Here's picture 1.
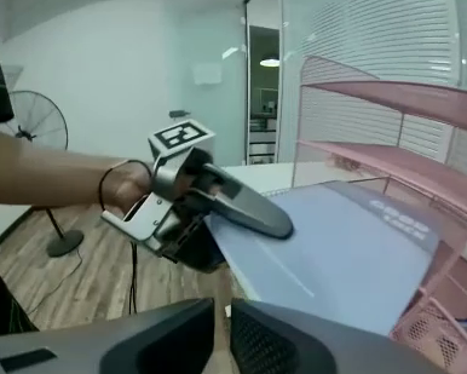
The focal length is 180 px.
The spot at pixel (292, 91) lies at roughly 117.9 centimetres from the camera.
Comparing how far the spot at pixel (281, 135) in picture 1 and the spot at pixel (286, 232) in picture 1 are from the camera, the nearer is the spot at pixel (286, 232) in picture 1.
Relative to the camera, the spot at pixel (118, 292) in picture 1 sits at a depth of 100.2 centimetres.
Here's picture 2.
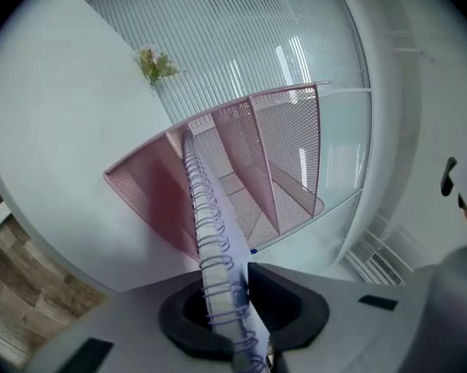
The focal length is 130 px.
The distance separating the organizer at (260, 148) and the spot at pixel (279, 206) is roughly 18.9 centimetres.
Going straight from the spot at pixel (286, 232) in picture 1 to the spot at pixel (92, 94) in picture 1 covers 258.9 centimetres.
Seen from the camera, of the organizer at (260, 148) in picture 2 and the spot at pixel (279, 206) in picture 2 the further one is the spot at pixel (279, 206) in picture 2.
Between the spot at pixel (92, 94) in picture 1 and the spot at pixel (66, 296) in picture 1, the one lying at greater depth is the spot at pixel (92, 94) in picture 1.
